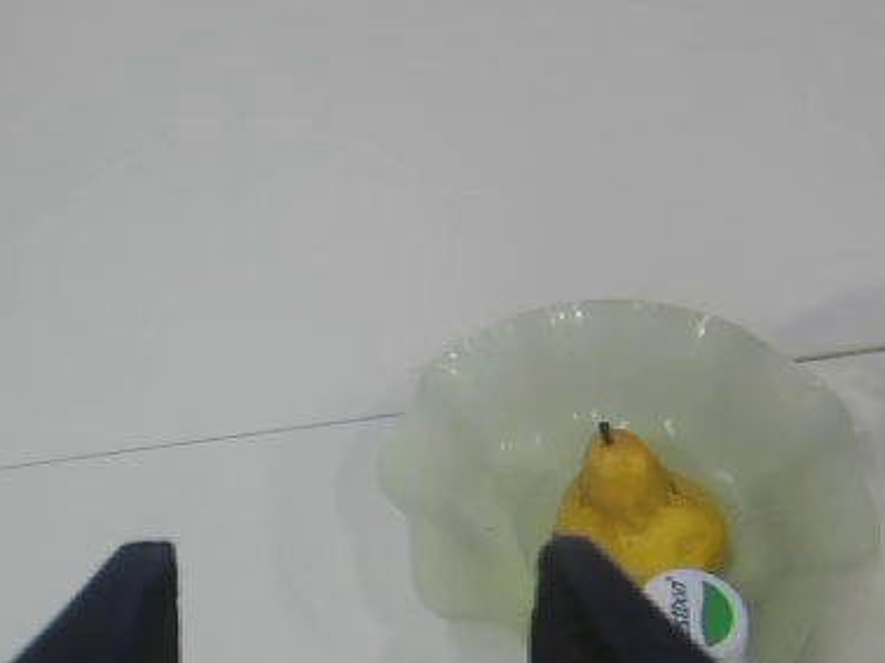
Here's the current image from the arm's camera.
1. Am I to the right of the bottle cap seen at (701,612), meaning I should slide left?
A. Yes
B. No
B.
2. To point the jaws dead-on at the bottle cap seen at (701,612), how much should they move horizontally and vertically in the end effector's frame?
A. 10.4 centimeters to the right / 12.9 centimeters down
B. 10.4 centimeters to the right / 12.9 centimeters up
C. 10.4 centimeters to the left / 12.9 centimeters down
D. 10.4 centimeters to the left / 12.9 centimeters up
A.
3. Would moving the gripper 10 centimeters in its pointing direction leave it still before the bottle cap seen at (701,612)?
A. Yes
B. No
A.
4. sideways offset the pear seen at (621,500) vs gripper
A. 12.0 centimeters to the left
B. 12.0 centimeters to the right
B.
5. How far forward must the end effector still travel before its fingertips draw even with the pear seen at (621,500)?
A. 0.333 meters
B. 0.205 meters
A.
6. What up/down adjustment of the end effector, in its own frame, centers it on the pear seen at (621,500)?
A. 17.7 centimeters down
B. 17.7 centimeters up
A.
